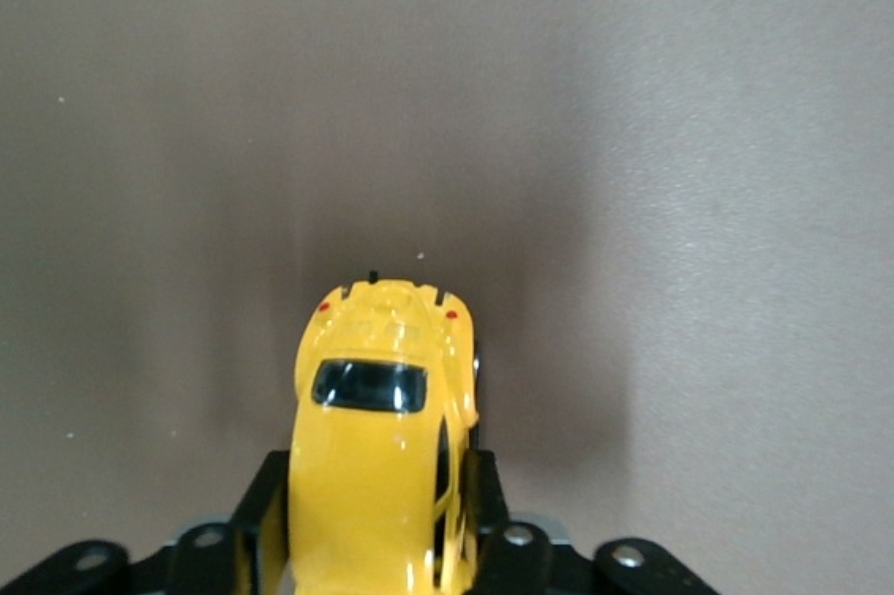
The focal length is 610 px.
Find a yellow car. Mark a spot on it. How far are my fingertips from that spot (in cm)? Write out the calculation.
Where the fingertips would meet: at (378, 482), depth: about 16.4 cm
Yellow car: at (383, 551), depth: about 13.2 cm
Ahead = object depth - fingertip depth = 13.2 - 16.4 = -3.2 cm
Right of the fingertips: about 0.3 cm
Down from the fingertips: about 0.3 cm
Straight-line distance = sqrt(ahead^2 + right^2 + down^2) = sqrt((-3.2)^2 + 0.3^2 + 0.3^2) = 3.2 cm
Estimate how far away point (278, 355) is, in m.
0.171
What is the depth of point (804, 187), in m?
0.141
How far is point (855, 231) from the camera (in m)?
0.139
